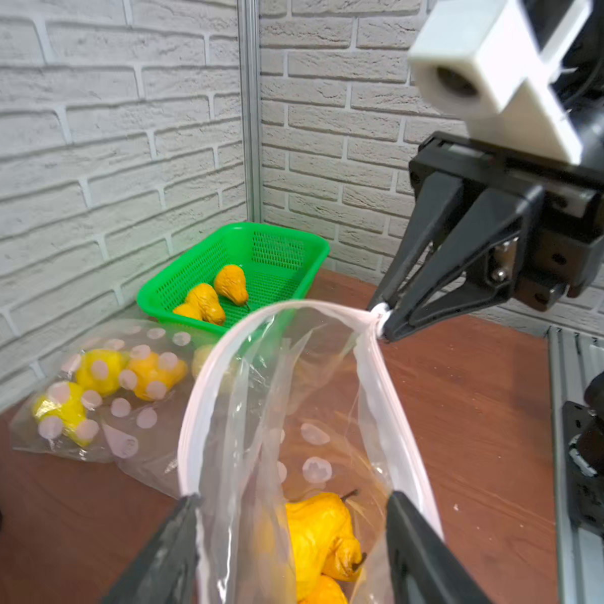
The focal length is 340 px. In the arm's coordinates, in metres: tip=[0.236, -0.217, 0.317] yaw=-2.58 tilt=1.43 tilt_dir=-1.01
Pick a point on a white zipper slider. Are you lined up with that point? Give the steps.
White zipper slider: pixel (379, 311)
Where the gripper would land, going straight down: below the image
Error right in the image ≈ 0.042 m
Error up in the image ≈ 0.092 m
Image right, in the arm's axes = (cos(yaw), sin(yaw)) = (cos(-2.58), sin(-2.58)) = (-0.846, -0.533)
Image up, in the arm's axes = (-sin(yaw), cos(yaw)) = (0.533, -0.846)
Move = error right × image right + error up × image up = 0.042 × (-0.846, -0.533) + 0.092 × (0.533, -0.846) = (0.014, -0.100) m
New position = tip + move = (0.236, -0.217) + (0.014, -0.100) = (0.250, -0.317) m
Length of the move = √(0.014² + (-0.100)²) = 0.101 m
Lined up (within 0.02 m)? 0.101 ≥ 0.02, so no
